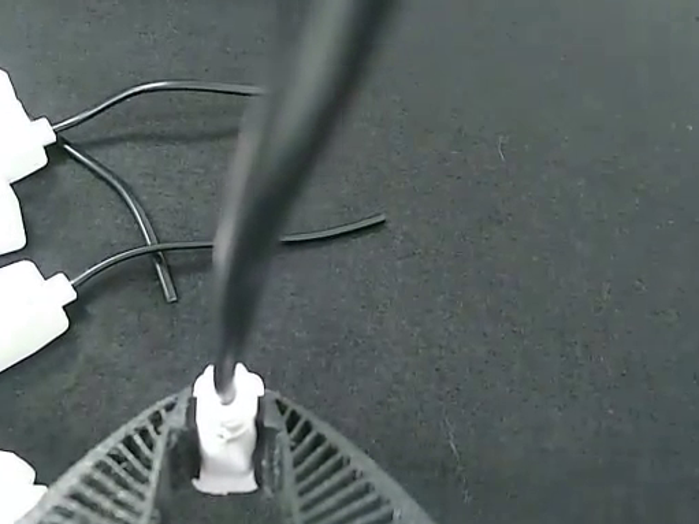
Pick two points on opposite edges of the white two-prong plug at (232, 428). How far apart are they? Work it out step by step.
True size ≈ 1.1 cm
Endpoints: (197, 428), (255, 428)
Apparent size = 255 − 197 = 58 px
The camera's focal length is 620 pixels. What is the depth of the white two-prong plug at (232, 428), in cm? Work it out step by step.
Distance = focal length × true size ÷ apparent size = 620 × 1.1 ÷ 58 = 11.8 cm
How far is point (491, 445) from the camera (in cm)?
21.2
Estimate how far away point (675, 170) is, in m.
0.270
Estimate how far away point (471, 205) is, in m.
0.261
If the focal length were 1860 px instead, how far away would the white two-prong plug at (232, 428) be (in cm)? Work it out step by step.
Distance = focal length × true size ÷ apparent size = 1860 × 1.1 ÷ 58 = 35.3 cm
